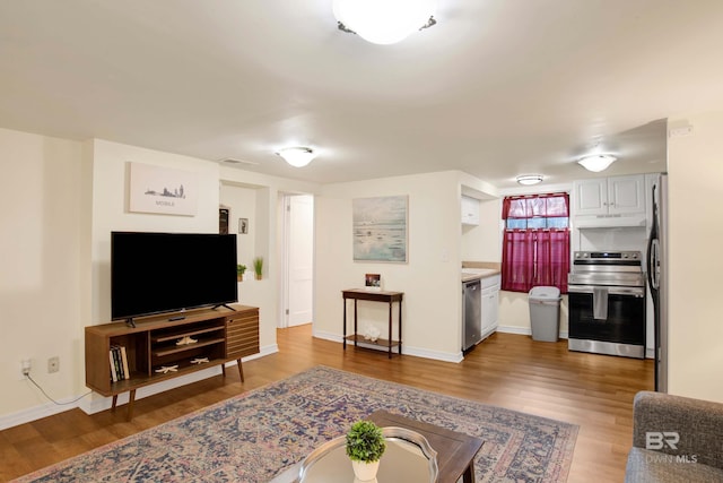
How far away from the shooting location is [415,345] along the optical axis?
4805 millimetres

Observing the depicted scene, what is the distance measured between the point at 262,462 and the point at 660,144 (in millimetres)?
4130

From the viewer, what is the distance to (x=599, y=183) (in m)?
4.96

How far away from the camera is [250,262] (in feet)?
16.3

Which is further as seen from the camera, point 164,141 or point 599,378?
point 599,378

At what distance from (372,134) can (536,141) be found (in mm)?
1452

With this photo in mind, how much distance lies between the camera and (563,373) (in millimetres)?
4078

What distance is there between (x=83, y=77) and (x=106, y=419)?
261cm

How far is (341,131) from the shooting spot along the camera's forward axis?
118 inches

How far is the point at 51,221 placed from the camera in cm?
318

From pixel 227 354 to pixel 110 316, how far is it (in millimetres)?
1100

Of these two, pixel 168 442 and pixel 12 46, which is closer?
pixel 12 46

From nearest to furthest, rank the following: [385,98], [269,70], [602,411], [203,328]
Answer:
1. [269,70]
2. [385,98]
3. [602,411]
4. [203,328]

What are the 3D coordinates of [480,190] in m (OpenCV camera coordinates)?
(1.67, -0.71, 5.24)

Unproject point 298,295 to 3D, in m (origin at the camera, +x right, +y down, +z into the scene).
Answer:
(-1.08, 0.94, 6.48)

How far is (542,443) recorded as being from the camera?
2602 mm

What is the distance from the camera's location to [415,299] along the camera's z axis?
15.9 ft

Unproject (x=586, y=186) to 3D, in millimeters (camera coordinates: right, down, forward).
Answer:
(3026, -743, 5035)

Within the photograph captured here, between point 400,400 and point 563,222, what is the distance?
3856mm

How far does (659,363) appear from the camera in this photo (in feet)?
9.16

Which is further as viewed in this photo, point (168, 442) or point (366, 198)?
point (366, 198)

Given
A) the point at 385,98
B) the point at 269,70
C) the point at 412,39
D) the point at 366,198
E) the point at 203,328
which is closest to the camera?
the point at 412,39

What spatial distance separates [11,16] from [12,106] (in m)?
1.34
